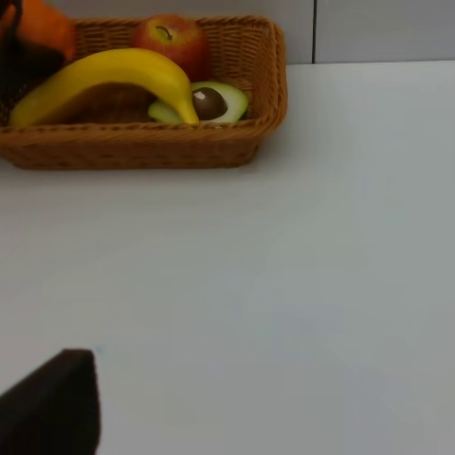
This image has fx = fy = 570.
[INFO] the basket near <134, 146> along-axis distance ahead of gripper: 36.5 centimeters
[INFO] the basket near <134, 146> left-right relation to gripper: left
